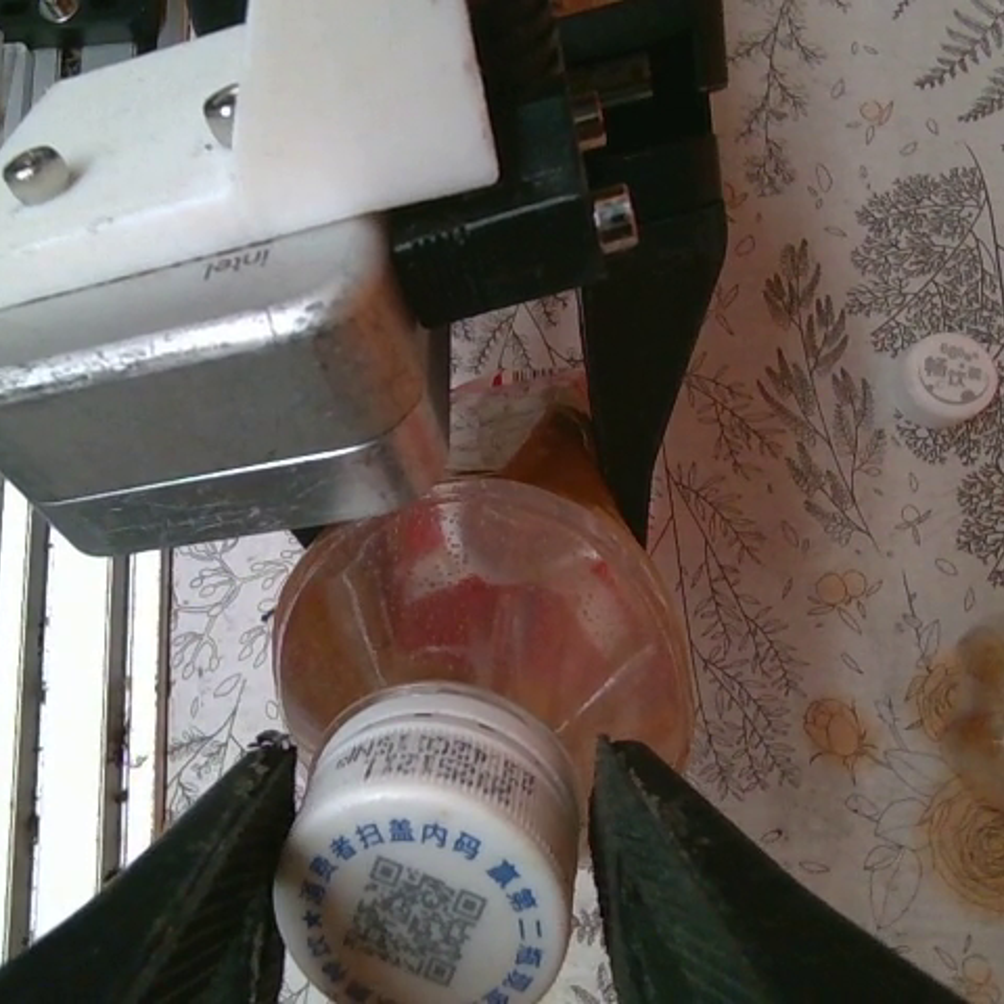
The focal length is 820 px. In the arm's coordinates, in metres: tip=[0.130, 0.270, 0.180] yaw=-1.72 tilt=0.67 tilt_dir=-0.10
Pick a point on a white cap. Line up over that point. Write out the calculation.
White cap: pixel (425, 879)
Where the gripper would land: (442, 782)
Offset right in the picture ~ -0.001 m
Offset up in the picture ~ -0.006 m
Picture right, in the arm's axes = (cos(yaw), sin(yaw)) = (cos(-1.72), sin(-1.72)) = (-0.149, -0.989)
Picture up, in the arm's axes = (-sin(yaw), cos(yaw)) = (0.989, -0.149)
Move = offset right * picture right + offset up * picture up = -0.001 * (-0.149, -0.989) + (-0.006) * (0.989, -0.149) = (-0.006, 0.002) m
Goal = tip + move = (0.130, 0.270) + (-0.006, 0.002) = (0.124, 0.272) m
Distance to move = sqrt((-0.006)**2 + 0.002**2) = 0.006 m
Lined up already (within 0.02 m)? 0.006 < 0.02, so yes
